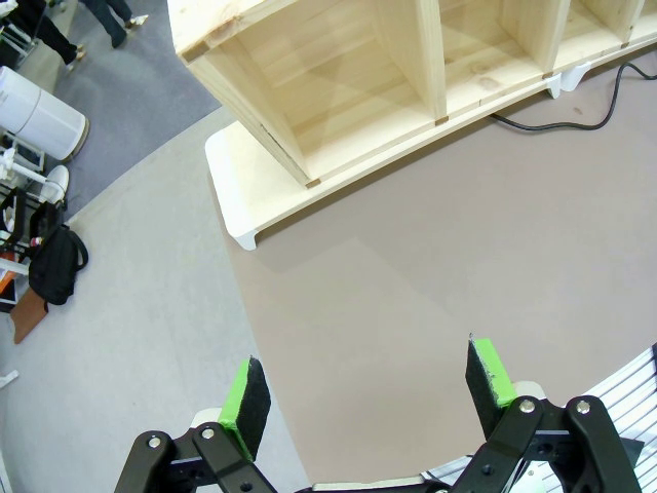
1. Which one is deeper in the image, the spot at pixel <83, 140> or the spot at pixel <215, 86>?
spot at pixel <83, 140>
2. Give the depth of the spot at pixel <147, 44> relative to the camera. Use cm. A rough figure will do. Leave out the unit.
211
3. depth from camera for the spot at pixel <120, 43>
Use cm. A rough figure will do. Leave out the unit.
225
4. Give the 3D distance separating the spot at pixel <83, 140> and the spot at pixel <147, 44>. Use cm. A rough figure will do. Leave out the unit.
80
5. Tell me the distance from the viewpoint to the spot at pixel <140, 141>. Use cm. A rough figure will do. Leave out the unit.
185
